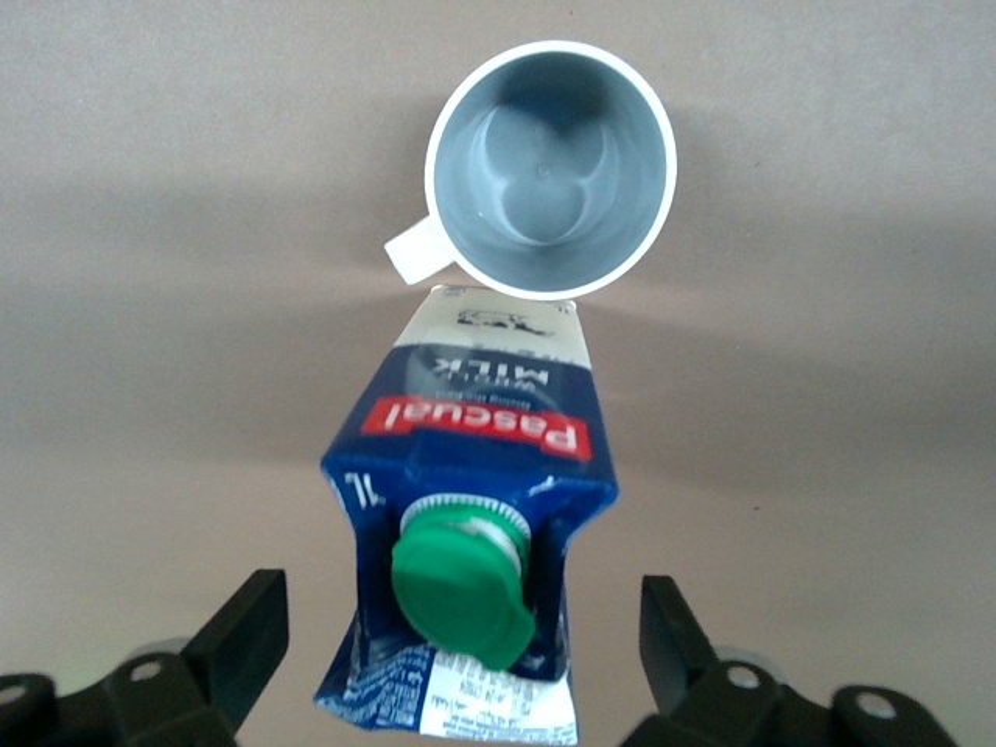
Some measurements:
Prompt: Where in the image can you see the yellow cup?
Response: Can't see any yellow cup.

Prompt: Give the pixel coordinates of the milk.
Response: (476, 467)

Prompt: Find the cup. Give the pixel, then the depth in centimeters.
Response: (548, 168), 28 cm

